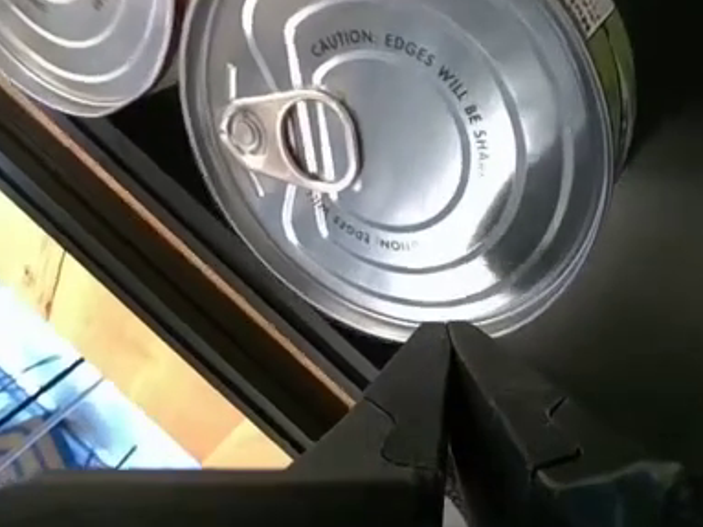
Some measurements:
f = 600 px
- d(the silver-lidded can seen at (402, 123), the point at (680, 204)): 6.1 cm
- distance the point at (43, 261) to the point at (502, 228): 23.5 cm
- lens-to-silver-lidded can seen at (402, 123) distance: 10.5 cm
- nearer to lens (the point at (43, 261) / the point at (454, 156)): the point at (454, 156)
